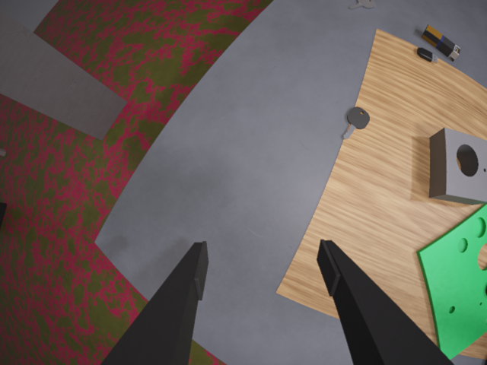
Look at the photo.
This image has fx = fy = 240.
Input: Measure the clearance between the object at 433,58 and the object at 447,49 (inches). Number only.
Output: 0.9
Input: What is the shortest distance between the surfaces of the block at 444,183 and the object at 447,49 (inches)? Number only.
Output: 5.3
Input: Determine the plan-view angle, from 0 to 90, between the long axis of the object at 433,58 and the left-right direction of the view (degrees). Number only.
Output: 24
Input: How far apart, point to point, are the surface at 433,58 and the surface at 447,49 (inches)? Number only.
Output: 1.4
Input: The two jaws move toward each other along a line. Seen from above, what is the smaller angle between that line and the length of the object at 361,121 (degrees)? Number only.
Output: 50
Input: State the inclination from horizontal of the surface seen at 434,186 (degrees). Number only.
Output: 90
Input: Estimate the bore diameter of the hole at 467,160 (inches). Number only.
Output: 1.4
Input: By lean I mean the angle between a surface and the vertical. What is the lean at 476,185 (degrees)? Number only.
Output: 90
